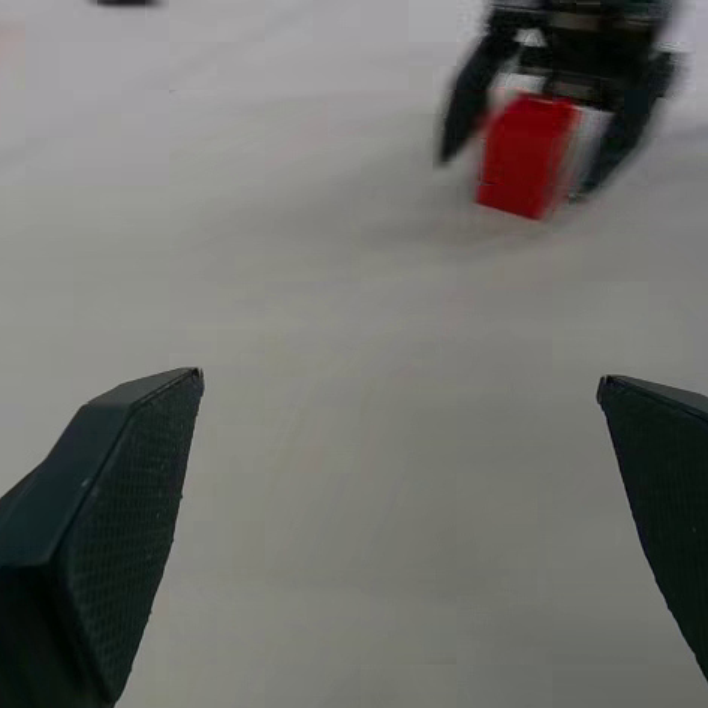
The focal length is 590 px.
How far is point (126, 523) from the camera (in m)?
0.070
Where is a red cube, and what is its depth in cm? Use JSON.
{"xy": [529, 151], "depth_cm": 25.1}
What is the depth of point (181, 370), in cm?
9.8
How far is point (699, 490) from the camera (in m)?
0.074
